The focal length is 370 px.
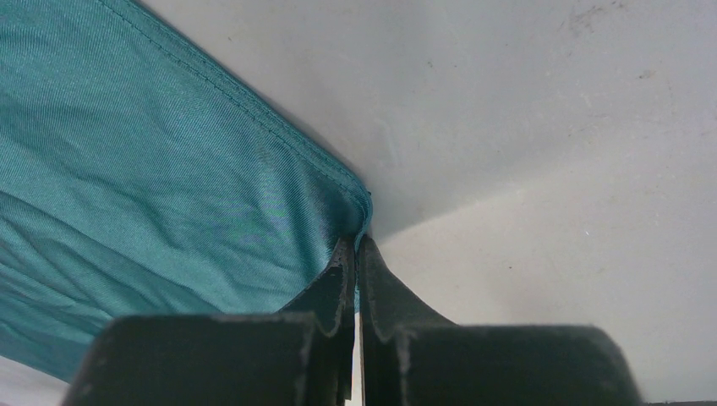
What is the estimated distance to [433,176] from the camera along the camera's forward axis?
120mm

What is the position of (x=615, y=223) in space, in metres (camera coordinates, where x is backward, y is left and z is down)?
(-0.118, -0.083, 0.007)

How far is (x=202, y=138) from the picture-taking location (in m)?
0.126

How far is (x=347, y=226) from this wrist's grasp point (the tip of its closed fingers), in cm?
1.1

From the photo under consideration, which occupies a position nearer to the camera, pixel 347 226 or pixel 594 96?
pixel 594 96

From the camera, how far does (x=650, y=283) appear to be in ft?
0.435

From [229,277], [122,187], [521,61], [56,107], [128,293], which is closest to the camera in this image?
[521,61]

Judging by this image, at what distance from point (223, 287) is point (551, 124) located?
0.561ft

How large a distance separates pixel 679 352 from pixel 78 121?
26.2cm

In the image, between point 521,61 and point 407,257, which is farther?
point 407,257

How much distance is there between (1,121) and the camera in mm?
142

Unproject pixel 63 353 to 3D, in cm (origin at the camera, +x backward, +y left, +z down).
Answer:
(-30.8, 25.4, 12.9)

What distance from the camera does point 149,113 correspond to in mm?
125

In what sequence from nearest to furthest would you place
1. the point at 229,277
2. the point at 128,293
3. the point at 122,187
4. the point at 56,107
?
the point at 56,107, the point at 122,187, the point at 229,277, the point at 128,293

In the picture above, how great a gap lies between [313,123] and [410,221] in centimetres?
5.0

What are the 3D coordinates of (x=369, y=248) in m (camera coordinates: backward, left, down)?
(-0.129, -0.003, 0.016)

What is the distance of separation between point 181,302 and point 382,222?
0.146 meters

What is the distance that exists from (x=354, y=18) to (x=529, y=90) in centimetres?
4.9

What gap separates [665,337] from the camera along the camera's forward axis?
0.150 meters

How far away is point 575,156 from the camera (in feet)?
0.347

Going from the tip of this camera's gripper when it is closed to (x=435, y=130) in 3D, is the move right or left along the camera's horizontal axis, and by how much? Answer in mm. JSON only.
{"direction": "right", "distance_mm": 24}

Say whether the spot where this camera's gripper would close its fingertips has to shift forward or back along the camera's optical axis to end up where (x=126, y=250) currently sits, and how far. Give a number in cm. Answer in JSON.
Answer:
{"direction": "forward", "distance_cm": 3.9}

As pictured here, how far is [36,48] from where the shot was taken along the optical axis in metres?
0.117

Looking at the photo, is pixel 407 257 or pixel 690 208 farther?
pixel 407 257

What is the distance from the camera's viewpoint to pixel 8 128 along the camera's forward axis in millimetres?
145

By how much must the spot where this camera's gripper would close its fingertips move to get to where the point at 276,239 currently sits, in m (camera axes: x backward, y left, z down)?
(-0.008, 0.035, -0.001)
